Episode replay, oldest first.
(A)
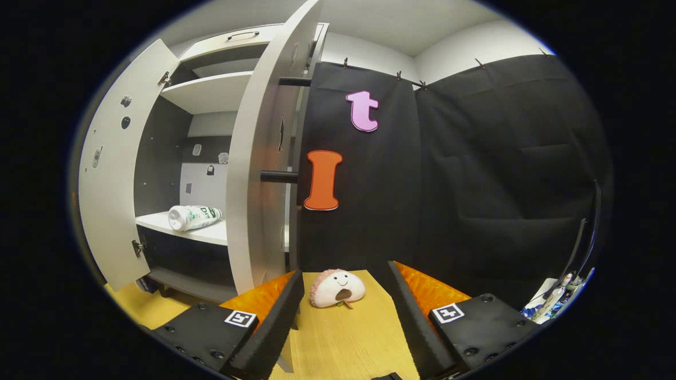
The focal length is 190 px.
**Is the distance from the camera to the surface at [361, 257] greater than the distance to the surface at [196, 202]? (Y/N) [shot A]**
Y

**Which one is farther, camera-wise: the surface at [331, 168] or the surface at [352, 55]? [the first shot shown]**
The surface at [352, 55] sits farther back.

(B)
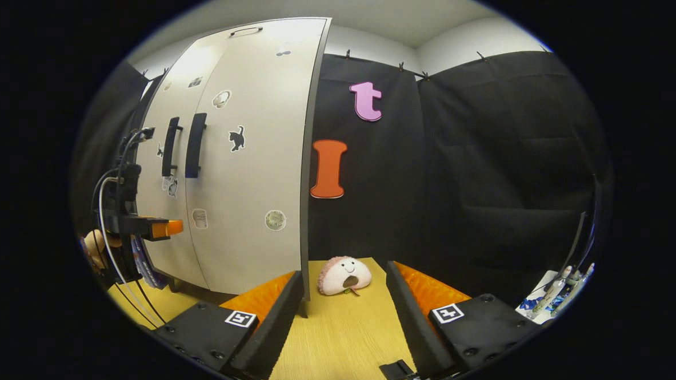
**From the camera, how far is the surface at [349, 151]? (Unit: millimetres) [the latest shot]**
The surface at [349, 151] sits about 880 millimetres away.

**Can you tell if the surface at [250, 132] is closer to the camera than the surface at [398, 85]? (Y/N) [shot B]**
Y

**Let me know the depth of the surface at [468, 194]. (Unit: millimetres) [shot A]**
Its depth is about 754 millimetres.

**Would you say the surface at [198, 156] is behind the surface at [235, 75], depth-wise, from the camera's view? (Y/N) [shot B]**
N

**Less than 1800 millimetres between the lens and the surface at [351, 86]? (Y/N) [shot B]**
Y

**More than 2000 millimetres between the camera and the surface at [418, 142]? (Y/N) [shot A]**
N

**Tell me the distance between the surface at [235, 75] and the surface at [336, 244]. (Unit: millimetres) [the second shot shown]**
Close to 894 millimetres.

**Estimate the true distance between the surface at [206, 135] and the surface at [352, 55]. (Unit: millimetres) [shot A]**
Around 1764 millimetres.

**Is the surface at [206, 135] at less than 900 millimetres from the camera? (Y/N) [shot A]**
Y

